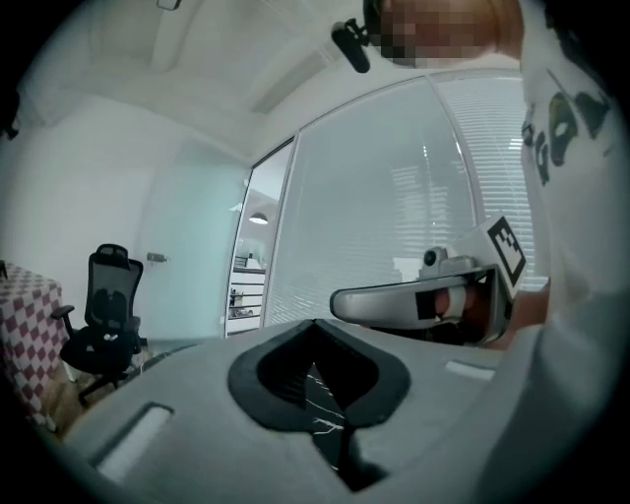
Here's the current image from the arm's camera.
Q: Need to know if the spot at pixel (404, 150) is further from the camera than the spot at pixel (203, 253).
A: No
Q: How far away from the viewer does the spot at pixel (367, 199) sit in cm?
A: 68.1 cm.
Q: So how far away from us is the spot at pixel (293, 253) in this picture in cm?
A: About 94.0 cm from the camera.
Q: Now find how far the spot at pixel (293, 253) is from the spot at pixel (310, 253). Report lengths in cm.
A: ~14.0 cm
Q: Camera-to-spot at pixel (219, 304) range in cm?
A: Roughly 158.5 cm.
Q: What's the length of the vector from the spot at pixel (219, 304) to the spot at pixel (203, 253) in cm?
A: roughly 65.7 cm
